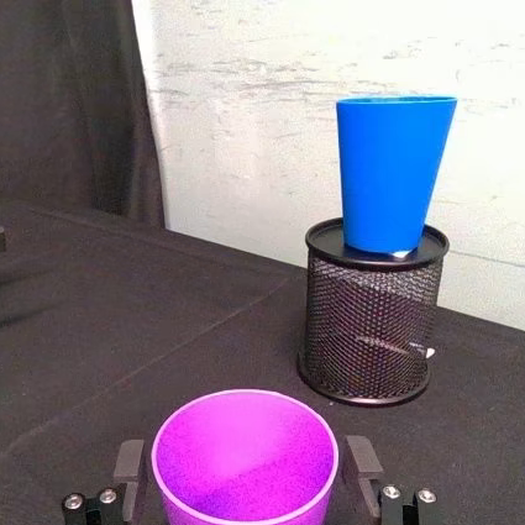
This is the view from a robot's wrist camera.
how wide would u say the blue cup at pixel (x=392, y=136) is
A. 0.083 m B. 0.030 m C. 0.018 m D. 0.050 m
D.
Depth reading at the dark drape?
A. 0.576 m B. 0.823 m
B.
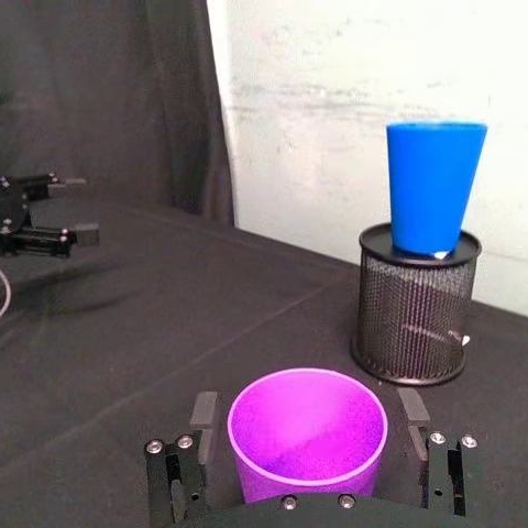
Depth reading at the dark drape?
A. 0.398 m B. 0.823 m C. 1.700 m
B.
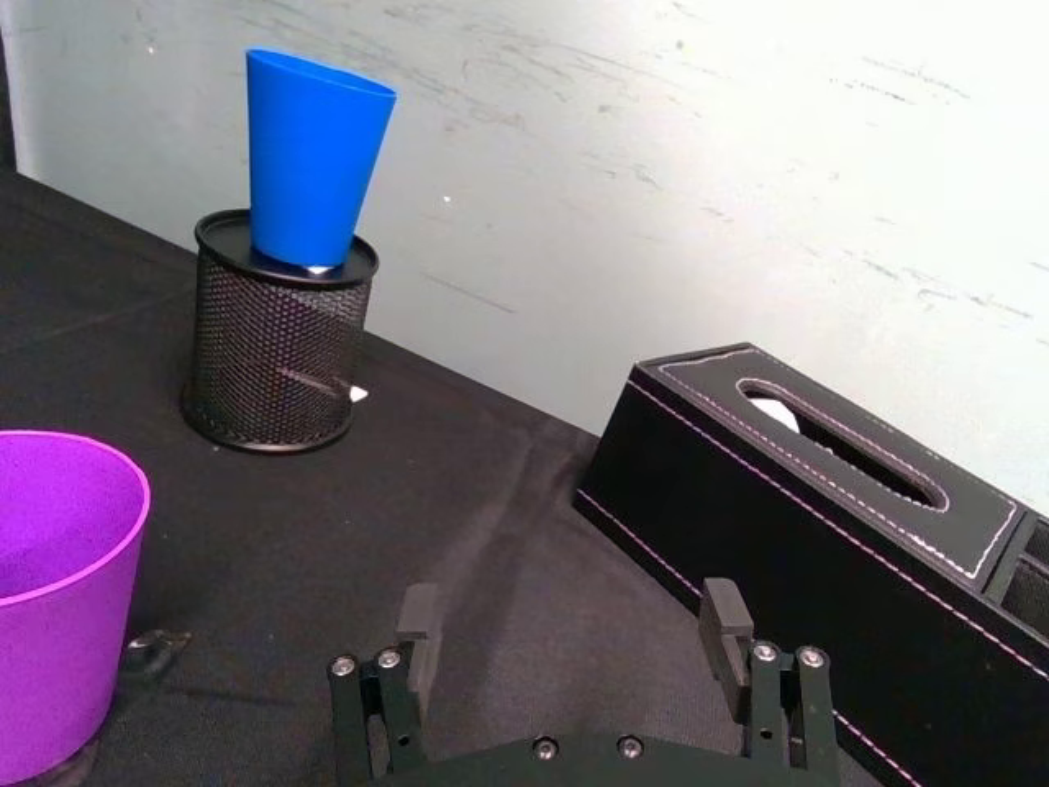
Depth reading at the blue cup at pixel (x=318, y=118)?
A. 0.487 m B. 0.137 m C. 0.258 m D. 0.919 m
C.
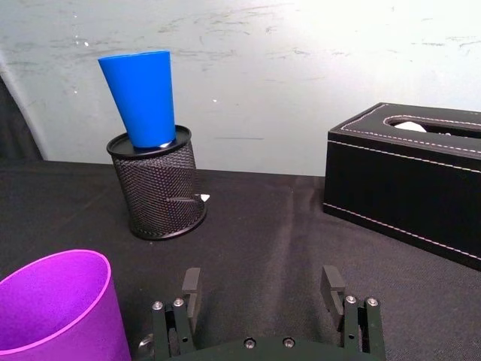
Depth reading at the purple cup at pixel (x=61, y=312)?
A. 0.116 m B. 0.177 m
B.
